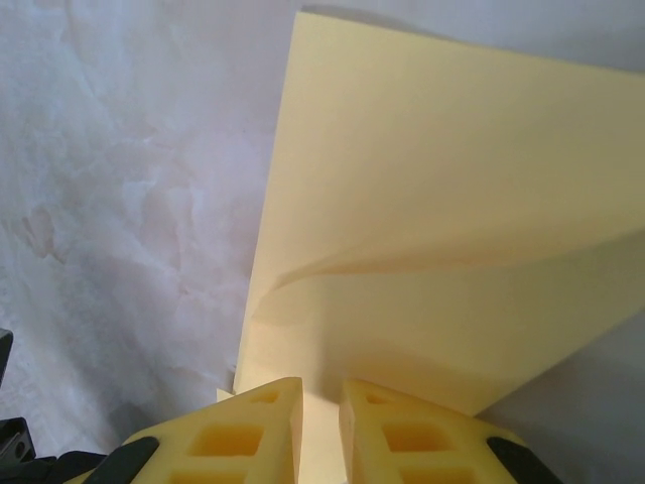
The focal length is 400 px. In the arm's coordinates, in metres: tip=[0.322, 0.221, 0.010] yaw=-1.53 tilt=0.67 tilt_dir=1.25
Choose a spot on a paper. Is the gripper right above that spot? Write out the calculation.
Paper: pixel (450, 242)
Where the gripper would land: (332, 390)
Offset right in the picture ≈ 0.026 m
Offset up in the picture ≈ 0.040 m
Picture right, in the arm's axes = (cos(yaw), sin(yaw)) = (cos(-1.53), sin(-1.53)) = (0.041, -0.999)
Picture up, in the arm's axes = (-sin(yaw), cos(yaw)) = (0.999, 0.041)
Move = offset right × picture right + offset up × picture up = 0.026 × (0.041, -0.999) + 0.040 × (0.999, 0.041) = (0.041, -0.024) m
Goal = tip + move = (0.322, 0.221) + (0.041, -0.024) = (0.363, 0.197) m
Length of the move = √(0.041² + (-0.024)²) = 0.048 m
Lined up (within 0.02 m)? 0.048 ≥ 0.02, so no
